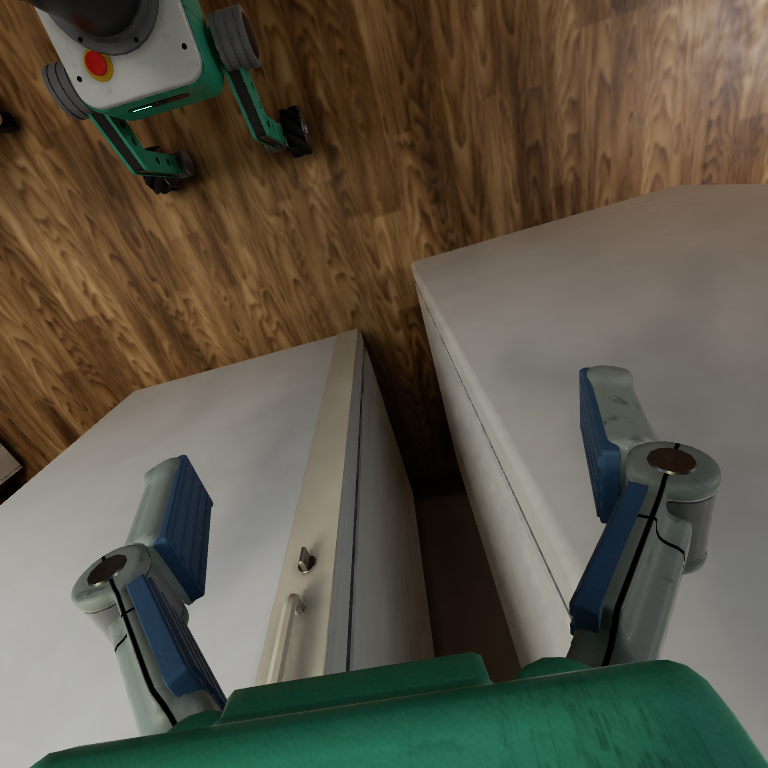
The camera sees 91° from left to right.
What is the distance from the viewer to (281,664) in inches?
13.40

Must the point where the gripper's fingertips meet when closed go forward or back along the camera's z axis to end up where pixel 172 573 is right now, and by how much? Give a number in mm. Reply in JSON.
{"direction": "back", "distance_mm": 32}

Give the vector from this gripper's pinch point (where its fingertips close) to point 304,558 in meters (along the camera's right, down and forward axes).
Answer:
(-0.094, 0.190, 0.326)

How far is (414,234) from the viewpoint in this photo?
3.813ft

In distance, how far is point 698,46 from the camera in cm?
97.2

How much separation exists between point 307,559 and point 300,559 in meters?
0.015

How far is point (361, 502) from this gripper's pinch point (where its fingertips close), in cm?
55.1

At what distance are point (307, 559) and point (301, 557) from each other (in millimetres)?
13

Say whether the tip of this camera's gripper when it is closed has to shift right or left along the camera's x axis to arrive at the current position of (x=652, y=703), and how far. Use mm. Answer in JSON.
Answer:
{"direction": "right", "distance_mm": 24}

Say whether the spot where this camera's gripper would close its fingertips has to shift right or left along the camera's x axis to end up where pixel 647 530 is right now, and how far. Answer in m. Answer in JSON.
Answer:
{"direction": "right", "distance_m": 0.045}

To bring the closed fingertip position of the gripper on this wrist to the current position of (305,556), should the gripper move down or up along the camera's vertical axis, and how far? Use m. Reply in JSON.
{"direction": "down", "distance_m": 0.189}

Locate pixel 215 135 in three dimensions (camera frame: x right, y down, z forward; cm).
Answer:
(-46.1, -67.9, 103.1)

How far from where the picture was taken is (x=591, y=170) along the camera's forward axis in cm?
109.5

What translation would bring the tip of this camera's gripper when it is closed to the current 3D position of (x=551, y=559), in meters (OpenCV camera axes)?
(0.112, 0.098, 0.125)

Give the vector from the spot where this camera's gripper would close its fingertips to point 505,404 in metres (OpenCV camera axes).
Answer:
(0.121, 0.001, 0.246)

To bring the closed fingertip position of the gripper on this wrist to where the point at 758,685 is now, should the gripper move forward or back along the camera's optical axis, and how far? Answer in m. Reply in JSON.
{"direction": "forward", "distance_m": 0.030}

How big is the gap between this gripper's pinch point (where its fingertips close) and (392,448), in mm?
1149

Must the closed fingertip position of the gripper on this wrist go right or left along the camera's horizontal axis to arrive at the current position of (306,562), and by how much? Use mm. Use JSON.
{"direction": "left", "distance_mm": 93}

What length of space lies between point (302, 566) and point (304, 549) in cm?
2.0

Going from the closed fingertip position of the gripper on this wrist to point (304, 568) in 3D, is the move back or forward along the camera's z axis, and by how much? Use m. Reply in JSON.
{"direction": "forward", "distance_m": 0.322}
